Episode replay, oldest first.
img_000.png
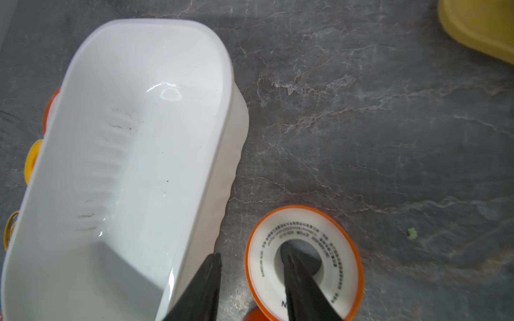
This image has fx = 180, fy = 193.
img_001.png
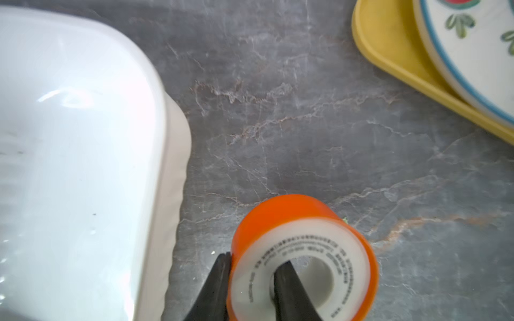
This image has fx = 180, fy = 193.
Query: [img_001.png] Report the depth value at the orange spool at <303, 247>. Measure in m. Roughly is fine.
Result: 0.08
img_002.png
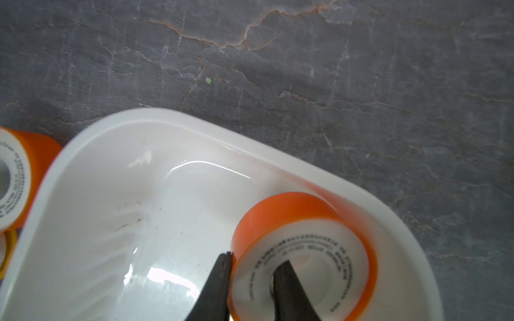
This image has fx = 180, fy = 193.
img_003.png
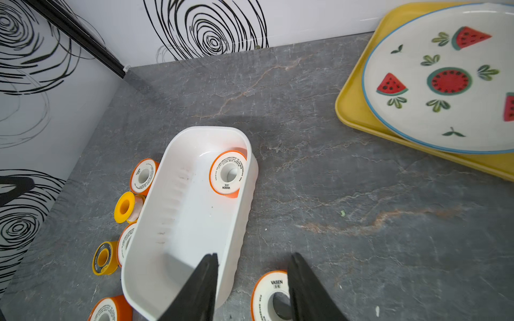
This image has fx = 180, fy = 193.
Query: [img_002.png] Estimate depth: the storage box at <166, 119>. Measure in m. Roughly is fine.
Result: 0.07
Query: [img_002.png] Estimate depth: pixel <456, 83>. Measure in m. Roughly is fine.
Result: 0.13
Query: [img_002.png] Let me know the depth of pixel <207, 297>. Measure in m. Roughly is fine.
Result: 0.07
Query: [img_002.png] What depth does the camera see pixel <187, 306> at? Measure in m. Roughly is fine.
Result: 0.13
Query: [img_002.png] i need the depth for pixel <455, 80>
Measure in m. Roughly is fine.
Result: 0.13
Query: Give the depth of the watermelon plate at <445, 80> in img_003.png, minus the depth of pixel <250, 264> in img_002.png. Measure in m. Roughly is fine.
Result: 0.16
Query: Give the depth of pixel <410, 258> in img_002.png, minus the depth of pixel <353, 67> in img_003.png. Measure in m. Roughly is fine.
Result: -0.24
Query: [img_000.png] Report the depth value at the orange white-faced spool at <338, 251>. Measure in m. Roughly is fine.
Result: 0.11
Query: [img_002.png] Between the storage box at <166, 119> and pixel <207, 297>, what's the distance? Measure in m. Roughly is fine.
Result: 0.06
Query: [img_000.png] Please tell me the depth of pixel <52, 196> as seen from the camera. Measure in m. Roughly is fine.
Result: 0.16
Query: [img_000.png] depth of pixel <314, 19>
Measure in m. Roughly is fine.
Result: 0.16
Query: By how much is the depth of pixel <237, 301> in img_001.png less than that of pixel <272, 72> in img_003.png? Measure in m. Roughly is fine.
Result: 0.29
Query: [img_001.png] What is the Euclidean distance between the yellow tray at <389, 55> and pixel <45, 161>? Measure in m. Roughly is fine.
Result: 0.28
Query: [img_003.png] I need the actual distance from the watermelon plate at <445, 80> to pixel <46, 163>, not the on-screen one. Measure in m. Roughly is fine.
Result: 0.92
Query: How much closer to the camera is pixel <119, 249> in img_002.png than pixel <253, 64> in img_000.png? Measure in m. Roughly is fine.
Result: 0.05
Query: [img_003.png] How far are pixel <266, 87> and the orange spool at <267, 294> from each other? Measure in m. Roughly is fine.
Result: 0.32
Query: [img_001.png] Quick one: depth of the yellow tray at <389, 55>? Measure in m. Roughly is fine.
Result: 0.13
